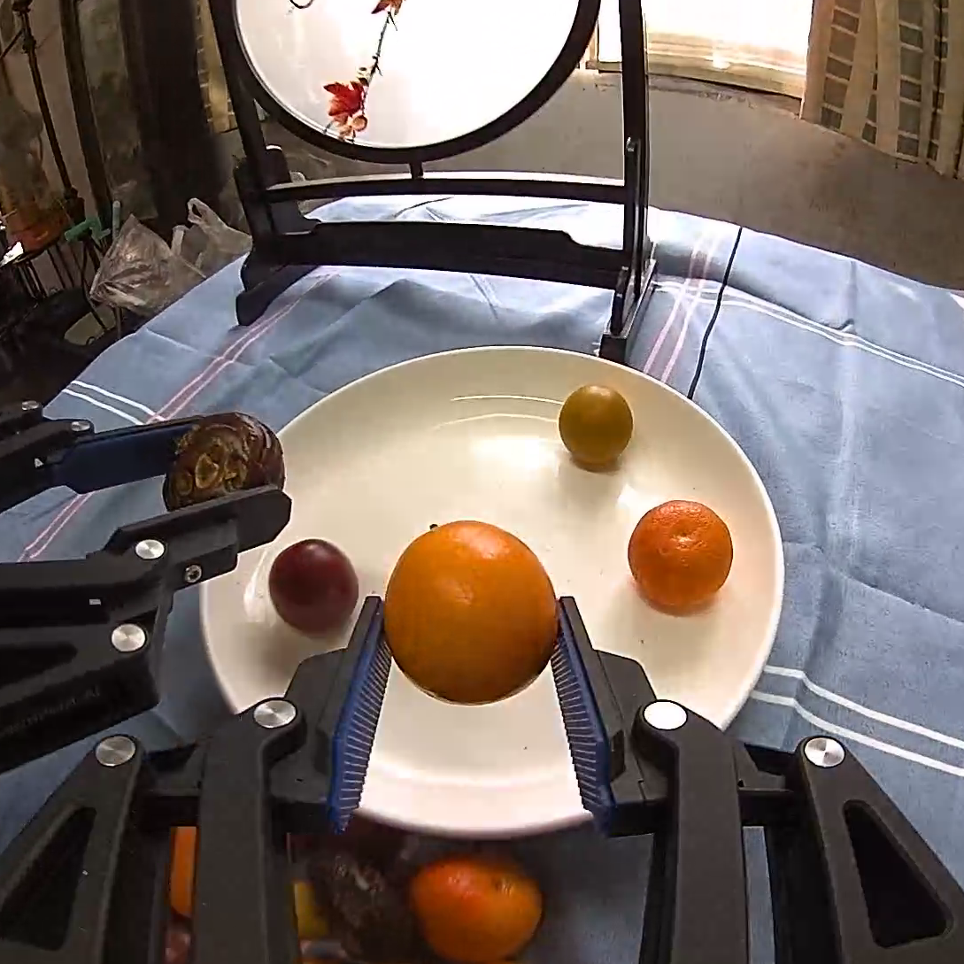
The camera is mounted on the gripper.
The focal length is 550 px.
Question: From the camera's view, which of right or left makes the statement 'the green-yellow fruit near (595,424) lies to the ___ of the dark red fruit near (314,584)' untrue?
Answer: left

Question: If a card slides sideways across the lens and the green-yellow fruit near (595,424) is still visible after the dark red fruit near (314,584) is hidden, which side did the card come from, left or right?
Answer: left

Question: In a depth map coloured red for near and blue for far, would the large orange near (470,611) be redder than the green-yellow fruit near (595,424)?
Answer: yes

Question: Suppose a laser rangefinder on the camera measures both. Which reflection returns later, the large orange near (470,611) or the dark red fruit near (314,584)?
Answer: the dark red fruit

